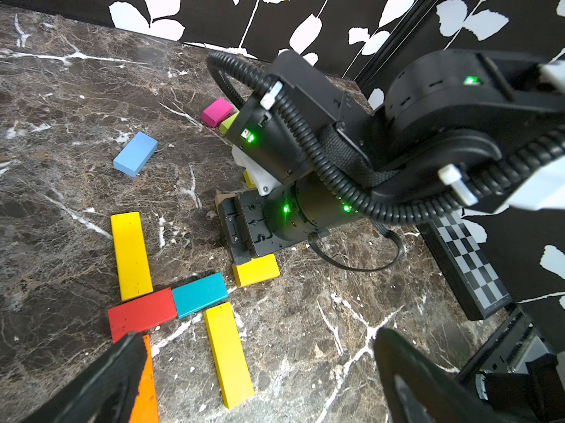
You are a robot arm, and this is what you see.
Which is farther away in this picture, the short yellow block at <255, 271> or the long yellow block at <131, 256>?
Between the short yellow block at <255, 271> and the long yellow block at <131, 256>, the object deeper in the scene is the short yellow block.

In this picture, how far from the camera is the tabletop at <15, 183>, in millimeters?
From the viewpoint of this photo, the tabletop at <15, 183> is 256 mm away.

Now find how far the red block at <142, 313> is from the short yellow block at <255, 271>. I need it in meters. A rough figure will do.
The segment joining the short yellow block at <255, 271> and the red block at <142, 313> has a length of 0.13 m.

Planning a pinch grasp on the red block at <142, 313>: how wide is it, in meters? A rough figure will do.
A grasp on the red block at <142, 313> requires a jaw opening of about 0.03 m.

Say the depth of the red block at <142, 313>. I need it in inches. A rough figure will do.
Measured from the camera, the red block at <142, 313> is 9 in away.

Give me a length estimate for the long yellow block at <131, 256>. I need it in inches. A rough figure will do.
The real-world length of the long yellow block at <131, 256> comes to approximately 4 in.

